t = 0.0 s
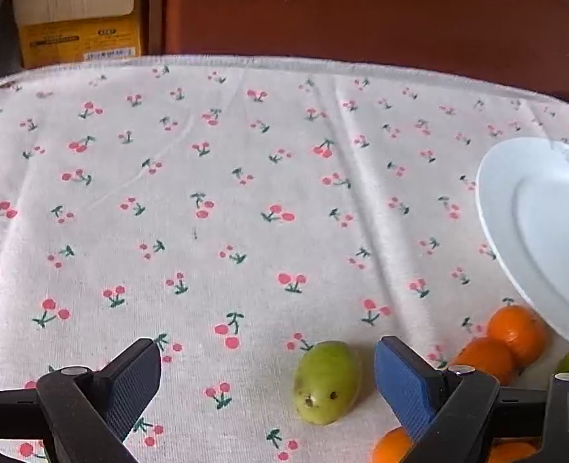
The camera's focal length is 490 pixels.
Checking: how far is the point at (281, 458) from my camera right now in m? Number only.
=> 0.181
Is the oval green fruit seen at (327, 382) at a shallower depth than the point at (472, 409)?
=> No.
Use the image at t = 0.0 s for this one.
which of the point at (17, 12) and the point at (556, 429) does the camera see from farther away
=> point at (17, 12)
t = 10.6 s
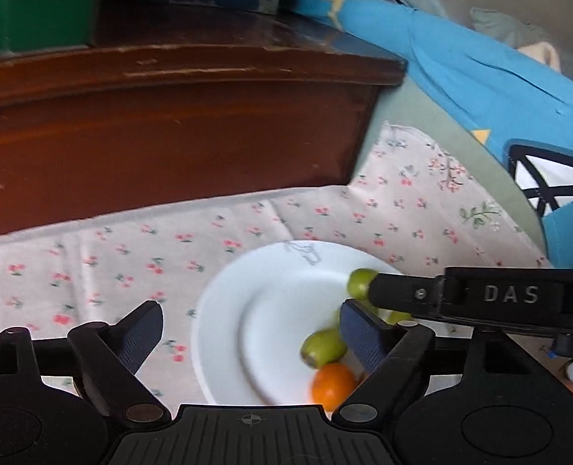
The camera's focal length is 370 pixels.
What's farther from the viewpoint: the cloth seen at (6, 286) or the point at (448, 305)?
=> cloth seen at (6, 286)
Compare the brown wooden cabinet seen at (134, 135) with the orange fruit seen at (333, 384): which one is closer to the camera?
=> orange fruit
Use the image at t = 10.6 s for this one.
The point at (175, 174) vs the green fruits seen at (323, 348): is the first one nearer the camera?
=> No.
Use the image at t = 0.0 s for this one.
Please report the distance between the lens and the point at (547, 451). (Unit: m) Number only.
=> 0.065
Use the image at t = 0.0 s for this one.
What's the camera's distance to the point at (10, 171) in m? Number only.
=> 0.253
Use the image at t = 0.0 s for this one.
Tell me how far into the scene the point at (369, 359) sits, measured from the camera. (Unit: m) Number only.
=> 0.218
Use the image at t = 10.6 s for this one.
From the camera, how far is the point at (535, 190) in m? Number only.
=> 0.261
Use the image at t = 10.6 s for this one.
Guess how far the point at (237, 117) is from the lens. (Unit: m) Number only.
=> 0.303
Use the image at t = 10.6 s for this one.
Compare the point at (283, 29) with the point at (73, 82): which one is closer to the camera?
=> point at (73, 82)
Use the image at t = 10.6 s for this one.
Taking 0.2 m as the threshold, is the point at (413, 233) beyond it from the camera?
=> Yes.
